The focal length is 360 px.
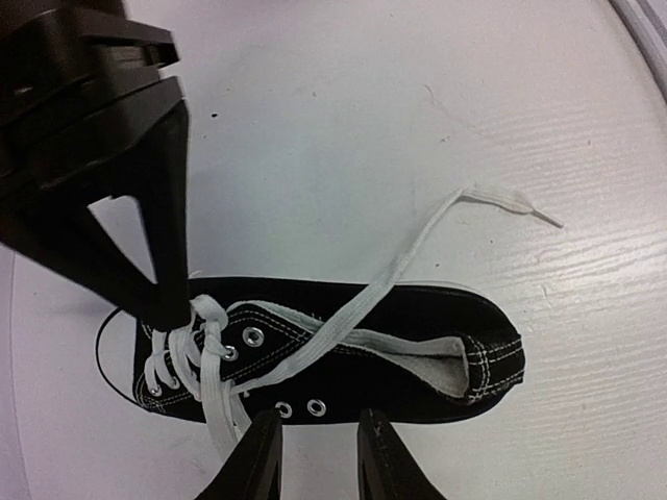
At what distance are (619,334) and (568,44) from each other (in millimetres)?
169

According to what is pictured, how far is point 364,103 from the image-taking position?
0.664 feet

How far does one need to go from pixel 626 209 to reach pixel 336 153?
166mm

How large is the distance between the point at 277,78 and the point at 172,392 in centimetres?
21.5

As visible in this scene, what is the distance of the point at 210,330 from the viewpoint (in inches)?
5.72

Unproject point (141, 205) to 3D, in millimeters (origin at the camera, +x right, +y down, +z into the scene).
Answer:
(-49, -10, 86)

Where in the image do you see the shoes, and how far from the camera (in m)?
[416, 355], 0.123 m

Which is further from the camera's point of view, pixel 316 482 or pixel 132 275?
pixel 316 482

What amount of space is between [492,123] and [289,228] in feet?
0.425

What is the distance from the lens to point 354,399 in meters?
0.138

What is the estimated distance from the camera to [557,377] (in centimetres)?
13.5

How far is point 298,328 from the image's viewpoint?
0.463 ft

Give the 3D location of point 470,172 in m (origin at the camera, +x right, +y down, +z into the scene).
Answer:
(0.075, -0.037, 0.171)

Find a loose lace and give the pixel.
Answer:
[416, 245]

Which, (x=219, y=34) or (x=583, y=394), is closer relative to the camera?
(x=583, y=394)

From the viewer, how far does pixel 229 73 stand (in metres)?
0.254

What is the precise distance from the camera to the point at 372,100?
7.89 inches

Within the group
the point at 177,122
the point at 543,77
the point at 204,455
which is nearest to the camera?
the point at 177,122

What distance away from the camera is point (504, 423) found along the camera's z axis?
140 mm
